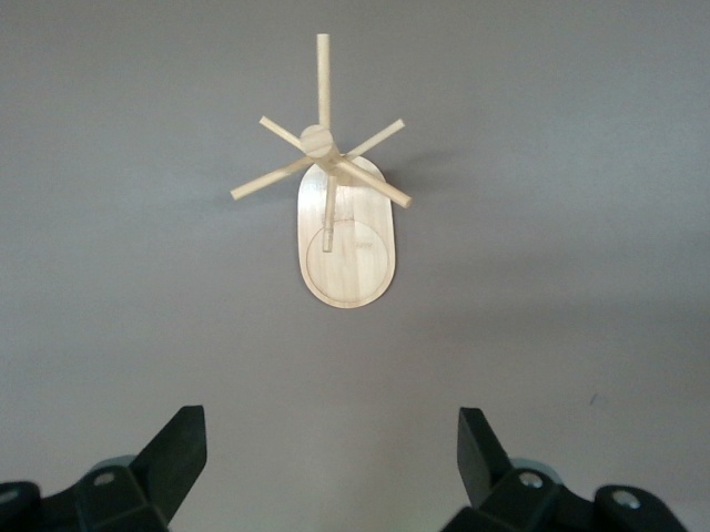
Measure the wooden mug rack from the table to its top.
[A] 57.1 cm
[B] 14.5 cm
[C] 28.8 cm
C
